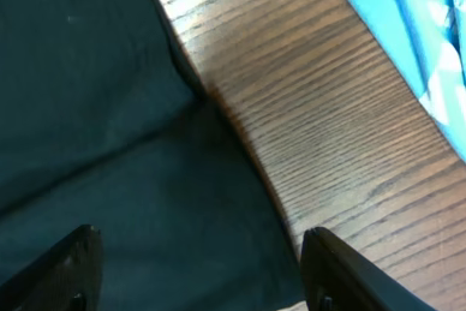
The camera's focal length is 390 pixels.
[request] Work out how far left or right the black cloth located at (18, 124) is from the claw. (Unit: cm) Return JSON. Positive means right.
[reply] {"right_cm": -10.7}
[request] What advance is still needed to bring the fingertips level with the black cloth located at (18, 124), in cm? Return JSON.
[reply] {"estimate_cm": 12.8}
